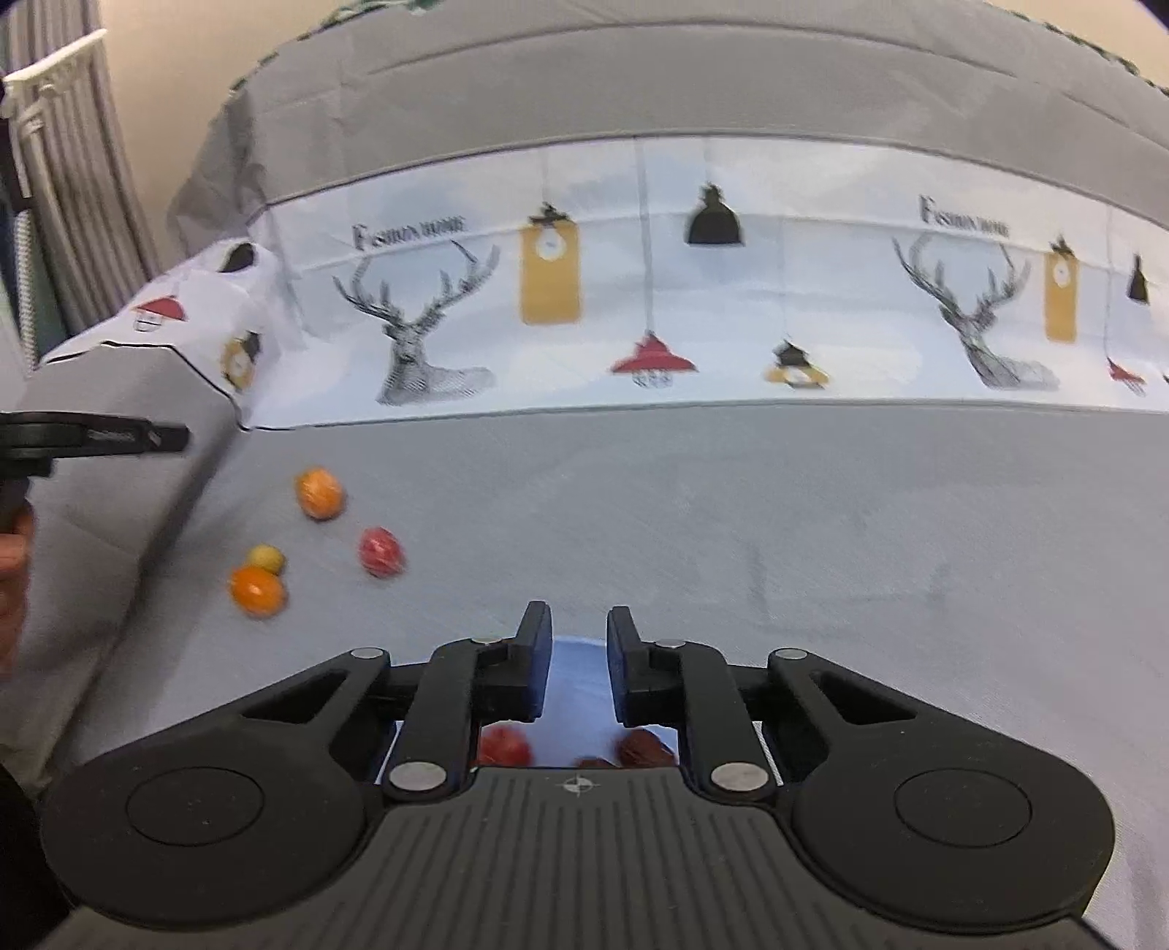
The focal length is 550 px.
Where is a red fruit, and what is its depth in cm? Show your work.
Position in the image: (379, 552)
Endpoints: (373, 528), (386, 577)
Span in pixels = √((386 - 373)² + (577 - 528)²) = 51 px
Real span ≈ 3.4 cm
Depth = focal length · real span / span in pixels = 550 · 3.4 / 51 = 36.7 cm
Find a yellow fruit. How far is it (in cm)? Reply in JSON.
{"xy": [261, 555], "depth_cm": 35.2}
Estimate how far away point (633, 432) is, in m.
0.438
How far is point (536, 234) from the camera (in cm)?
52.2
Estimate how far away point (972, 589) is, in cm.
27.6
